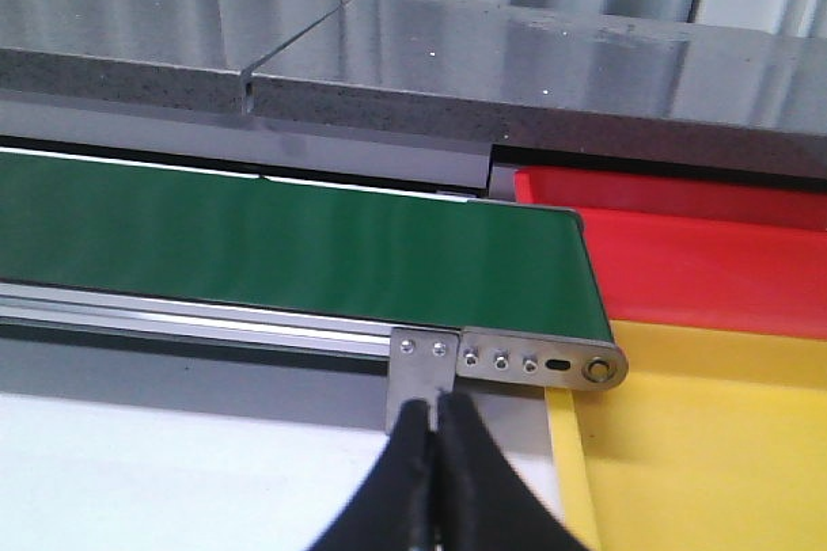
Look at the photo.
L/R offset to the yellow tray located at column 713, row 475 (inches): right: 5.5
